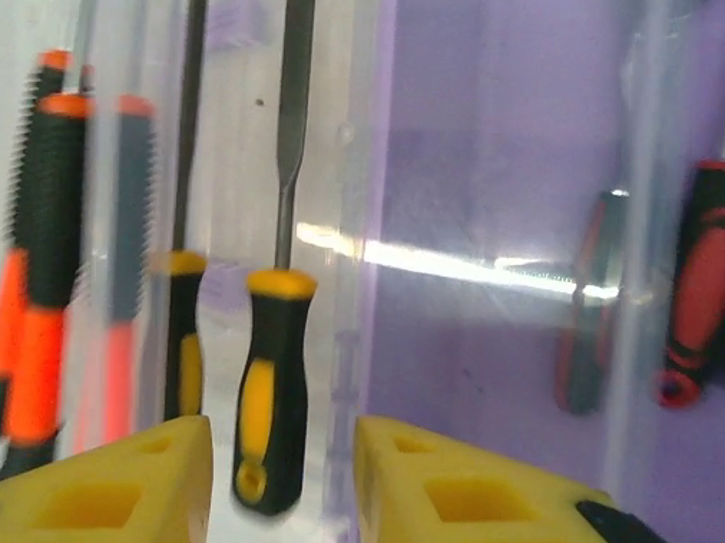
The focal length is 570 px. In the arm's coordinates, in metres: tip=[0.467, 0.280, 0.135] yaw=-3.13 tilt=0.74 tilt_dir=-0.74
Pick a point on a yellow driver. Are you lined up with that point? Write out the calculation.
Yellow driver: at (272, 381)
Where the gripper would land if lowered straight down: (474, 341)
Gap right in the picture: about -0.023 m
Gap up in the picture: about 0.001 m
Picture right, in the arm's axes = (cos(yaw), sin(yaw)) = (cos(-3.13), sin(-3.13)) = (-1.000, -0.012)
Picture up, in the arm's axes = (-sin(yaw), cos(yaw)) = (0.012, -1.000)
Move = gap right * picture right + gap up * picture up = -0.023 * (-1.000, -0.012) + 0.001 * (0.012, -1.000) = (0.023, -0.001) m
Target = tip + move = (0.467, 0.280) + (0.023, -0.001) = (0.490, 0.279) m
Distance to move = sqrt(0.023^2 + (-0.001)^2) = 0.023 m
Lined up (within 0.02 m)? 0.023 >= 0.02, so no
